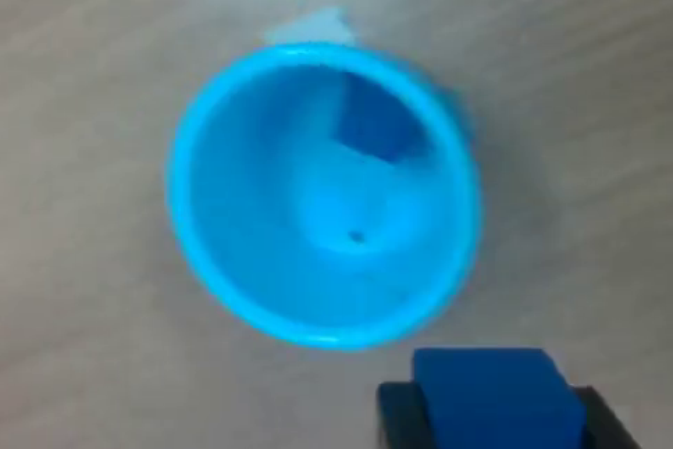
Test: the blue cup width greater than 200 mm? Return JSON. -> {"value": false}
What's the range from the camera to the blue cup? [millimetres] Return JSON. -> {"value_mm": 337}
